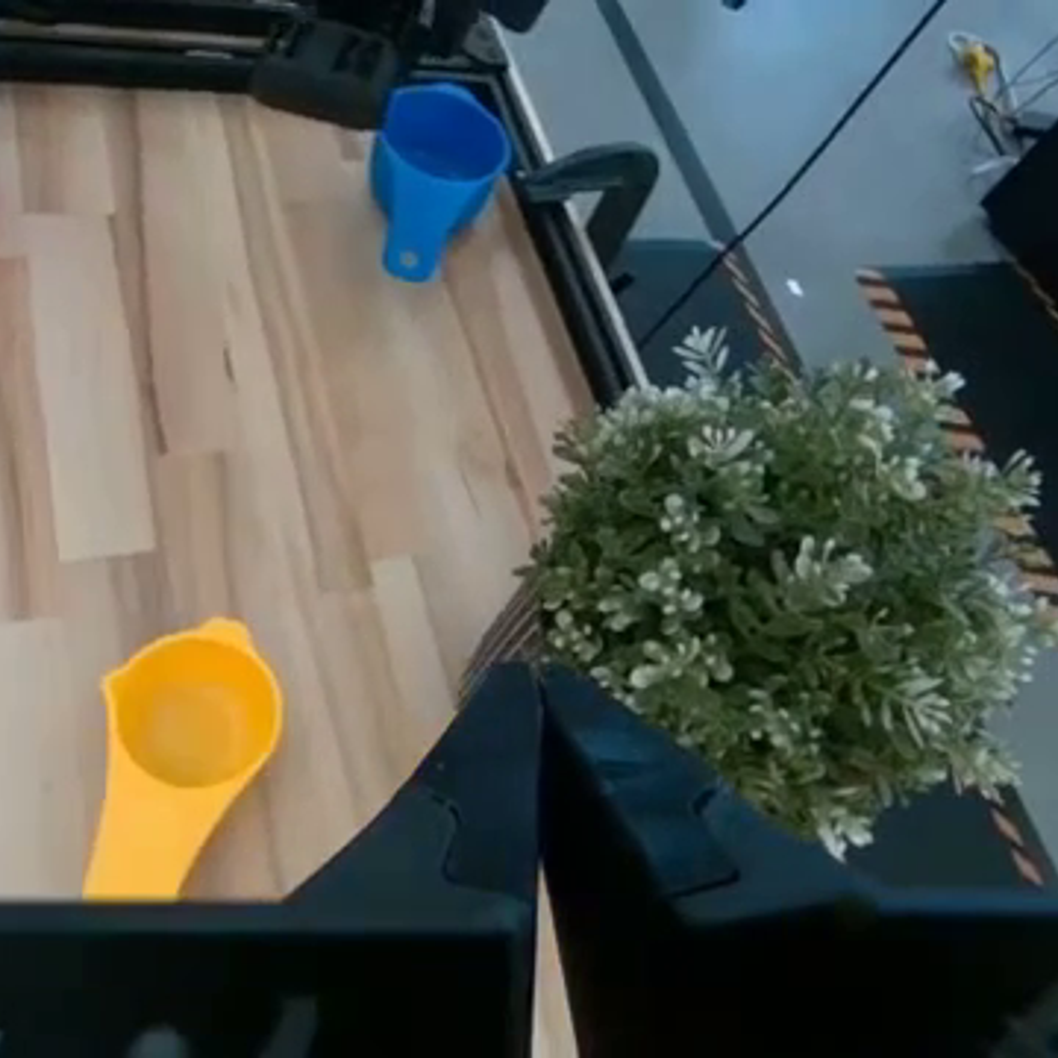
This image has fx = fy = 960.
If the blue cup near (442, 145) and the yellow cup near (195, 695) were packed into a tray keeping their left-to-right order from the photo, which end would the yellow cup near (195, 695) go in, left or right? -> left
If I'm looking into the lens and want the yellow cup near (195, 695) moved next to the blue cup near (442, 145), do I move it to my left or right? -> left
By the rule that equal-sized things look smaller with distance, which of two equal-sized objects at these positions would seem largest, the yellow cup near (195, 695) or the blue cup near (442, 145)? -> the yellow cup
